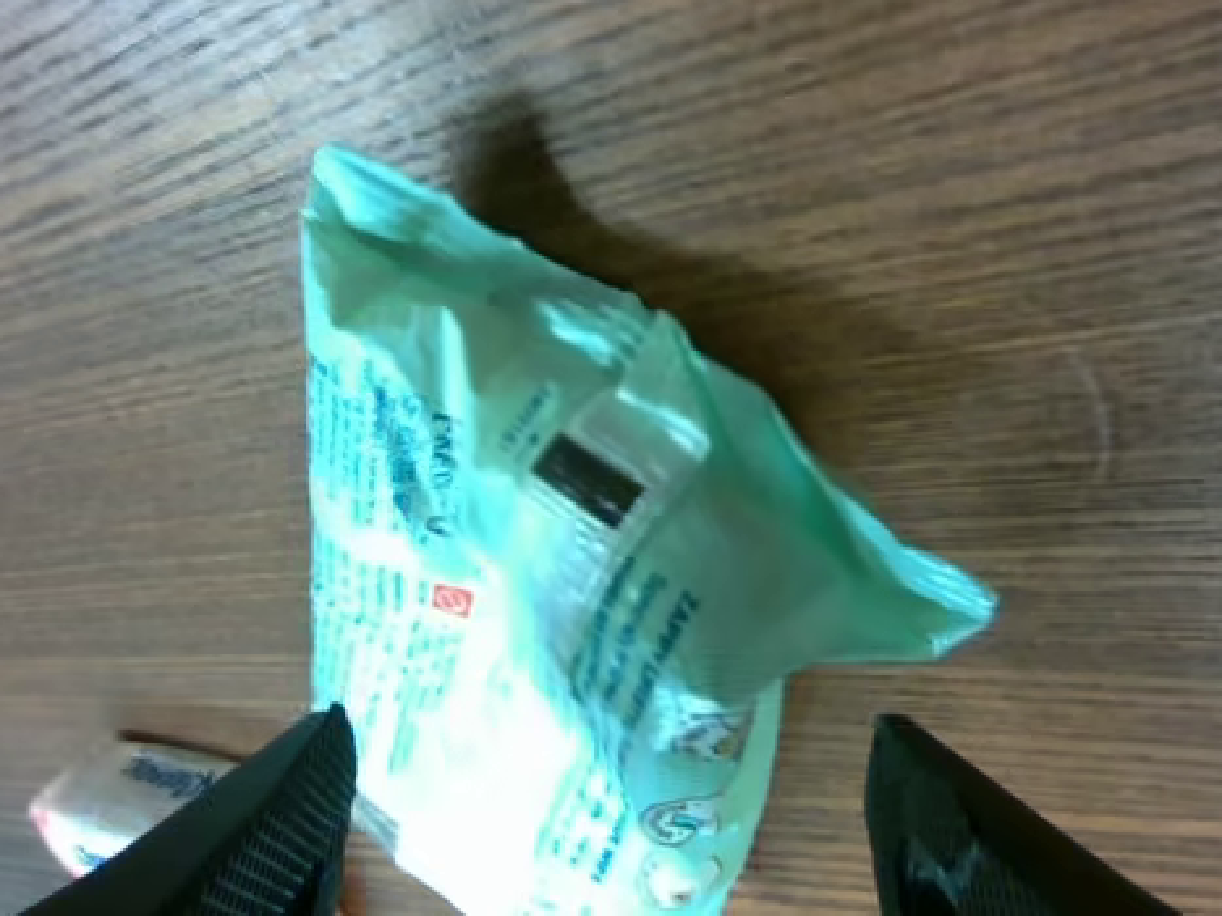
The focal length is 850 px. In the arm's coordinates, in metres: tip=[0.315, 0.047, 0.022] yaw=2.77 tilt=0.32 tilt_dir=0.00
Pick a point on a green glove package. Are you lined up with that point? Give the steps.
Green glove package: pixel (603, 553)
Going straight down, the gripper lands at: (607, 755)
Offset right in the image ≈ -0.002 m
Offset up in the image ≈ 0.026 m
Image right, in the arm's axes = (cos(yaw), sin(yaw)) = (cos(2.77), sin(2.77)) = (-0.932, 0.363)
Image up, in the arm's axes = (-sin(yaw), cos(yaw)) = (-0.363, -0.932)
Move = offset right · image right + offset up · image up = -0.002 · (-0.932, 0.363) + 0.026 · (-0.363, -0.932) = (-0.008, -0.025) m
New position = tip + move = (0.315, 0.047) + (-0.008, -0.025) = (0.307, 0.022) m
Length of the move = √((-0.008)² + (-0.025)²) = 0.026 m
Lined up (within 0.02 m)? 0.026 ≥ 0.02, so no
